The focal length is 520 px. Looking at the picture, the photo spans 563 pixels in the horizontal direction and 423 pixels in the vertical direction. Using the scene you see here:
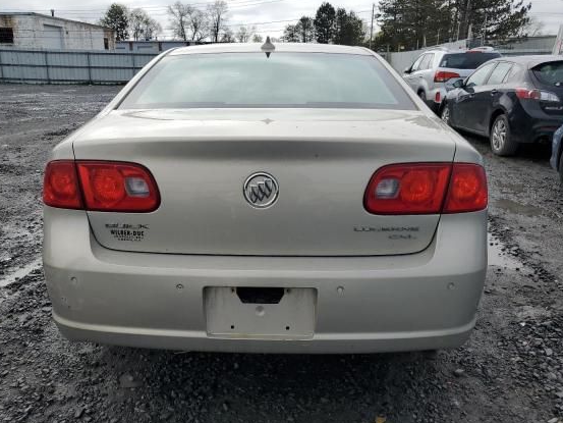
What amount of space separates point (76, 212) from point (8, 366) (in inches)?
42.6

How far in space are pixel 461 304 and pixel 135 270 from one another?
1.21 meters

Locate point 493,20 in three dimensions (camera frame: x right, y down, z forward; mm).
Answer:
(20859, -18773, 52385)

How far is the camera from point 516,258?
4.05 m

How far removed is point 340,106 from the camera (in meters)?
2.39

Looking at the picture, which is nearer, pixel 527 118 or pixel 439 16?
pixel 527 118

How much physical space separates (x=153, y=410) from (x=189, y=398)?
17cm

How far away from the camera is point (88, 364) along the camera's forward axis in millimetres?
2546

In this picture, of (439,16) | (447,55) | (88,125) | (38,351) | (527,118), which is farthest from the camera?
(439,16)

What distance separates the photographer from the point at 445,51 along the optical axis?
41.7ft

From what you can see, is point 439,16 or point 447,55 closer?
point 447,55

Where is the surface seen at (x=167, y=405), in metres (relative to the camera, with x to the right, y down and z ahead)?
(-0.49, 0.84, 2.24)

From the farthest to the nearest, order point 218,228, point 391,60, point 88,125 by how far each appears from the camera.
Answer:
1. point 391,60
2. point 88,125
3. point 218,228

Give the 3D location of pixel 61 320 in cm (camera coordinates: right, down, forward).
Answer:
(-87, 43, 202)

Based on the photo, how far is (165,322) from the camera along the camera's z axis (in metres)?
1.91

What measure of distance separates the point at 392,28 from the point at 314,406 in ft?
230

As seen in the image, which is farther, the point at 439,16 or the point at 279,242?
the point at 439,16

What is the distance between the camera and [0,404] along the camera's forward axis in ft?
7.23

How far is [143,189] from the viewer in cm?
188

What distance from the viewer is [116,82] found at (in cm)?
2712

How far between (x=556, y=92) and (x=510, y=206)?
8.12 ft

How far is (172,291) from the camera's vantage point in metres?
1.86

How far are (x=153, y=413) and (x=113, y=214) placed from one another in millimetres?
889
